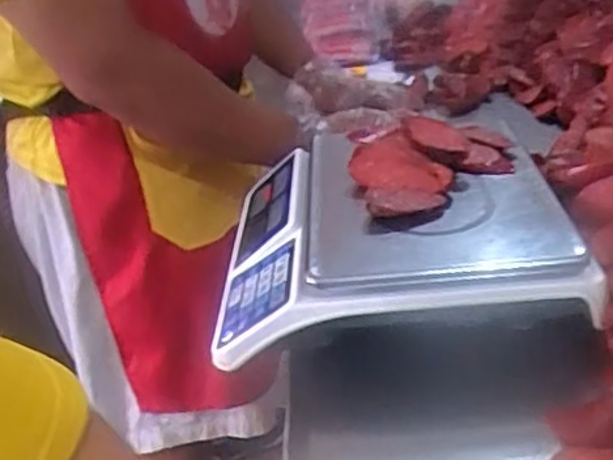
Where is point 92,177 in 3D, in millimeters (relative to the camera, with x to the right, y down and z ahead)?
(-264, -65, 935)

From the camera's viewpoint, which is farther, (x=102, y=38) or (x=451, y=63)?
(x=451, y=63)

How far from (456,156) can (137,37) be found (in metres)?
0.359

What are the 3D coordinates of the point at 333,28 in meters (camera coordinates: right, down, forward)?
(0.053, -0.391, 1.440)

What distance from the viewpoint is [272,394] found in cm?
106.0

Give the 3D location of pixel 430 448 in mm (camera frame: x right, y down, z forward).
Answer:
(107, 188, 636)

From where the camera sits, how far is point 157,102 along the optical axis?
84.9 centimetres

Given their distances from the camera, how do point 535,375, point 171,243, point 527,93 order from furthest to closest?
point 527,93
point 171,243
point 535,375

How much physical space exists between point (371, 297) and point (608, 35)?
660 millimetres

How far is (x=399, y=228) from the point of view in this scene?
639 mm

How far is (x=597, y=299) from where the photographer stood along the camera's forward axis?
0.581 meters

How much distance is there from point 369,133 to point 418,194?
0.521 feet

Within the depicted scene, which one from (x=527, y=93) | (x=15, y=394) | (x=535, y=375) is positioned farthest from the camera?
(x=527, y=93)

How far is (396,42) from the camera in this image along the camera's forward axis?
1.502 meters

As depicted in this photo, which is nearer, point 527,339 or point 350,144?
point 527,339

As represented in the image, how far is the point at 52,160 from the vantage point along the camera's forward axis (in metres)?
0.938

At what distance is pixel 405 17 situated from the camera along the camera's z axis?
169.0cm

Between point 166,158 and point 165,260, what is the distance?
0.462ft

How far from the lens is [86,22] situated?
80.1cm

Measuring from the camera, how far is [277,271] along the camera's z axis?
2.208 ft

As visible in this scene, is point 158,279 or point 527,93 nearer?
point 158,279

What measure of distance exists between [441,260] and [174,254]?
1.549 feet

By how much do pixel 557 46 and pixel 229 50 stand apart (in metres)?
0.491
